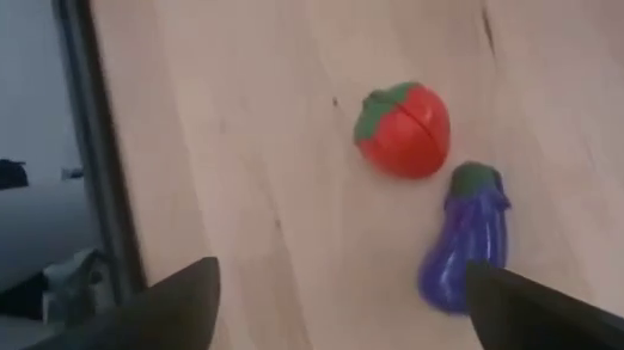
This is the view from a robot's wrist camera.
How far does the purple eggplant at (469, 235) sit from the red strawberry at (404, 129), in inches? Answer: Around 2.1 inches
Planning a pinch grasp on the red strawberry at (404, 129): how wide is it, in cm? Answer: Around 4.4 centimeters
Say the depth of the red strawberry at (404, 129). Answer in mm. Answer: Around 168 millimeters
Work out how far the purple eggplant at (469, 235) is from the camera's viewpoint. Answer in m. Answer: Around 0.168 meters
